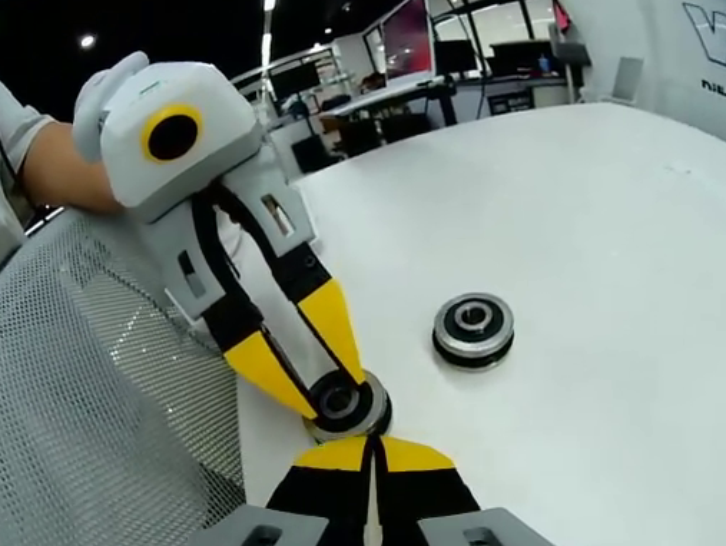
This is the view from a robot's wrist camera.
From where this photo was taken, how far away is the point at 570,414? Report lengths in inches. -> 4.0
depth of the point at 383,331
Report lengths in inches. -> 7.2
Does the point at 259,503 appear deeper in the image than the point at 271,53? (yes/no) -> no
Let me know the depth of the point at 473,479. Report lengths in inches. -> 3.9
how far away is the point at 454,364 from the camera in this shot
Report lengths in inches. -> 5.6
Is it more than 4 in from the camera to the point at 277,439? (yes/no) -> yes
